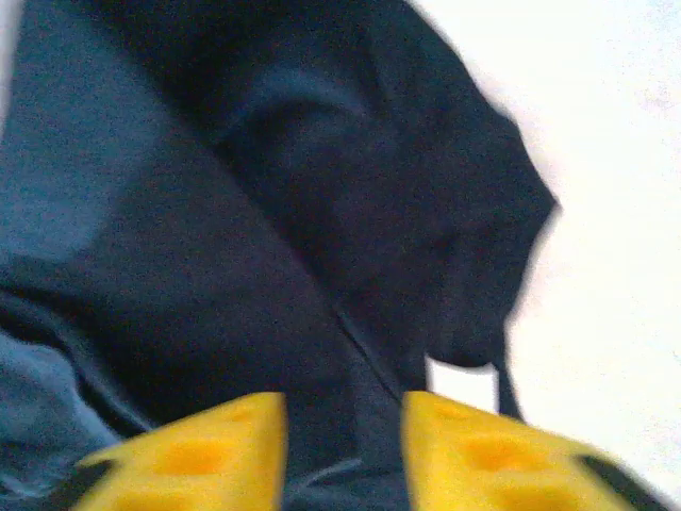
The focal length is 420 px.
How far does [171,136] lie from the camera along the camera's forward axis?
6.03 inches

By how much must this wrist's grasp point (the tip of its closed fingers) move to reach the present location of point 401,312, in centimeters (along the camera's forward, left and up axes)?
(7.5, -2.5, 1.3)

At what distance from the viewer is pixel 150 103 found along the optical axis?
14.9 cm

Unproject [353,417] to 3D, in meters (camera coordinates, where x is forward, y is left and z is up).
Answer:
(0.177, -0.008, -0.068)

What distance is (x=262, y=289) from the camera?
0.166m

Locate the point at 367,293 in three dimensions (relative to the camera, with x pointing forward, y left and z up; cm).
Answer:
(16.7, -1.3, -1.4)

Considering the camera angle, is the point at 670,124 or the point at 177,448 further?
the point at 670,124

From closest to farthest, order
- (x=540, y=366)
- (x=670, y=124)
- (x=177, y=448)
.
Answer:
(x=177, y=448) < (x=670, y=124) < (x=540, y=366)

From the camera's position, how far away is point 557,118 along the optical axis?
14.2 cm

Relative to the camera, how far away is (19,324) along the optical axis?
0.580 ft

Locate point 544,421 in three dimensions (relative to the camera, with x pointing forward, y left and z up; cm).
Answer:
(17.6, -8.9, -7.0)

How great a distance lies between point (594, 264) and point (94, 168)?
193mm

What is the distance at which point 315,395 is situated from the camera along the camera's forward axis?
6.85 inches

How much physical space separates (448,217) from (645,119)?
7.0 cm

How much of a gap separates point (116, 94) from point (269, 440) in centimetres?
13.3

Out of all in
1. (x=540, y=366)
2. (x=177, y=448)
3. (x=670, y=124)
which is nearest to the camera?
(x=177, y=448)

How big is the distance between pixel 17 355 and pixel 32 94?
10.9 cm

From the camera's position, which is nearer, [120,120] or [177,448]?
[177,448]

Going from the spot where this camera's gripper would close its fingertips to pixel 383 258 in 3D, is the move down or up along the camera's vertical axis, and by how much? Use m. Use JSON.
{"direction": "up", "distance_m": 0.035}

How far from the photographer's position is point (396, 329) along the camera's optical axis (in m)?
0.170

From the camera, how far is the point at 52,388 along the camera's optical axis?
18.2 centimetres

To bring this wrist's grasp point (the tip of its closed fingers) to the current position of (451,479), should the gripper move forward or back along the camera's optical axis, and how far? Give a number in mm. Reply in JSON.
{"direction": "back", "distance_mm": 30}

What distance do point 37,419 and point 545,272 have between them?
229 millimetres

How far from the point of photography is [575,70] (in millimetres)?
137

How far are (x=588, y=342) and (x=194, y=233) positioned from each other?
16.0 cm

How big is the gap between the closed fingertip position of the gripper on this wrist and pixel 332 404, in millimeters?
87
